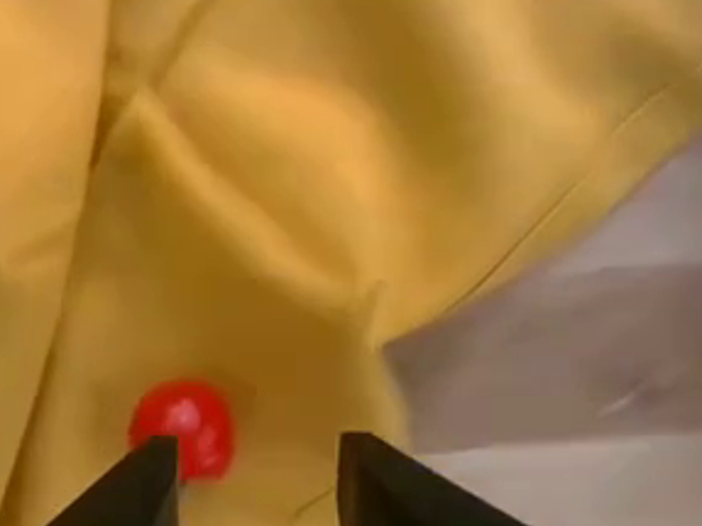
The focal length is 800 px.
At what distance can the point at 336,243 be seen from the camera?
17.1cm

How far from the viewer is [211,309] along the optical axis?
0.183 meters

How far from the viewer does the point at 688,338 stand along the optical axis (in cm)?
22.2

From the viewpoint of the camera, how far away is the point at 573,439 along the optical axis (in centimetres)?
21.8

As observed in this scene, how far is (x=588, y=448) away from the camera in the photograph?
0.721ft

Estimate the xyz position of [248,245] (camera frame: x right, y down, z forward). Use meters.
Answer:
(-0.022, -0.004, 0.171)

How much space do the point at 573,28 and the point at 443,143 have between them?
0.040 meters

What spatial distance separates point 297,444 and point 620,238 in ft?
0.316

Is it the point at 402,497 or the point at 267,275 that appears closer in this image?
the point at 402,497

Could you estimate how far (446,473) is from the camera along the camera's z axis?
0.696 feet

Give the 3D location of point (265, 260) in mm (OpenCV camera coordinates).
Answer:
(-19, 0, 170)

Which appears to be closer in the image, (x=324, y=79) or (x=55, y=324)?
(x=55, y=324)

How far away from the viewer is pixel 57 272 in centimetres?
16.2

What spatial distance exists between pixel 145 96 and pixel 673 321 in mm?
144

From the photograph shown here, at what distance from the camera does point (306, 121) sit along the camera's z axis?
187 millimetres

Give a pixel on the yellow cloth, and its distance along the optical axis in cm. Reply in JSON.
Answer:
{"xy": [326, 111], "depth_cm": 18.9}

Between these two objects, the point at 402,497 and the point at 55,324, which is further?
the point at 55,324
